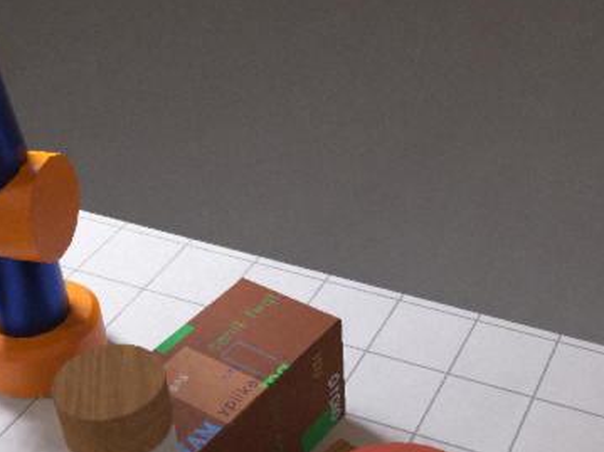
Query: Point (x=285, y=444) closer than 70 centimeters to the lens?
A) Yes
B) No
Result: A) Yes
Query: Which is closer to where the photo was taken from, point (x=207, y=377) or point (x=490, y=42)?
A) point (x=490, y=42)
B) point (x=207, y=377)
Result: B) point (x=207, y=377)
Query: What's the distance from my viewpoint to point (x=61, y=39)?
A) 254.2 centimeters
B) 120.2 centimeters
C) 174.8 centimeters
Result: A) 254.2 centimeters
